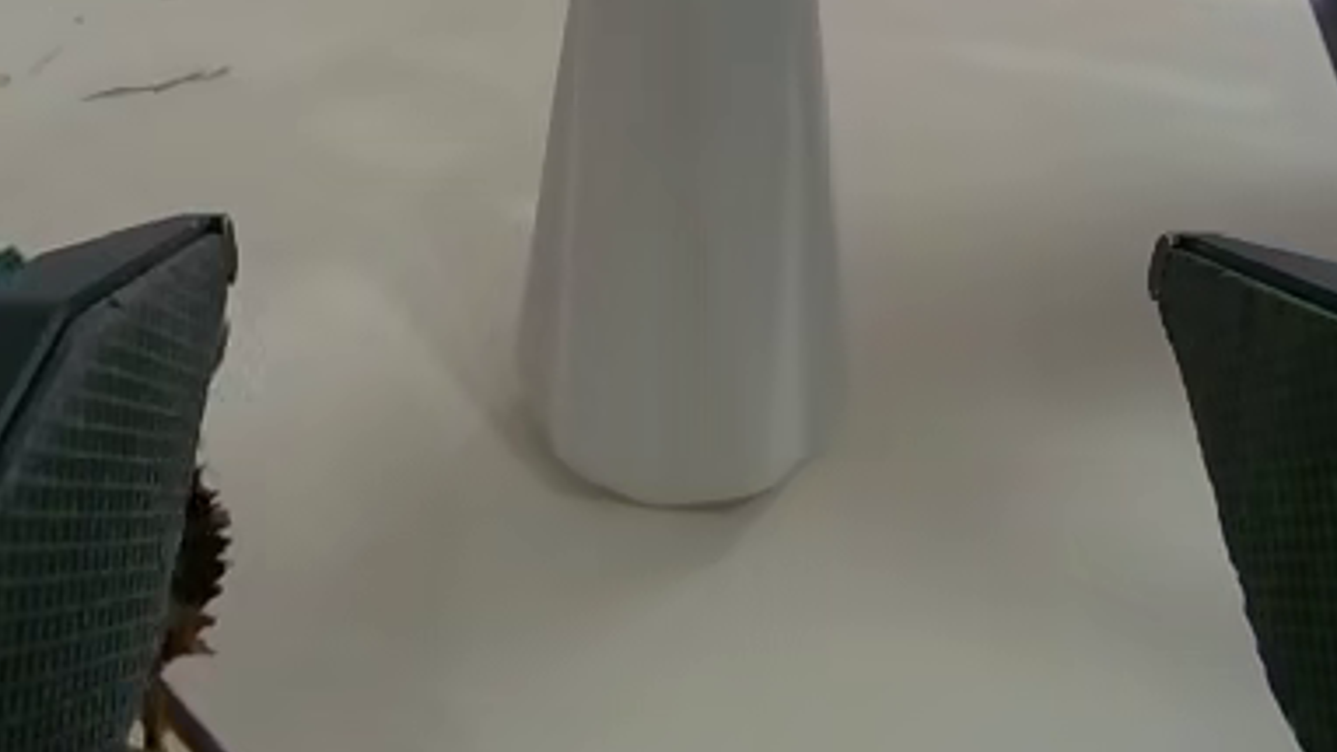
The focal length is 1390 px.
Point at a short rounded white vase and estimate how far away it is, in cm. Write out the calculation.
Position in the image: (684, 292)
Edges: (543, 185), (826, 168)
Size in pixels = √((826 - 543)² + (185 - 168)²) = 284 px
True size ≈ 6.0 cm
Depth = focal length · true size / size in pixels = 1390 · 6.0 / 284 = 29.4 cm
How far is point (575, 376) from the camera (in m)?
0.307
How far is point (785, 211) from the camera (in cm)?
28.6
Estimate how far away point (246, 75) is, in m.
0.486
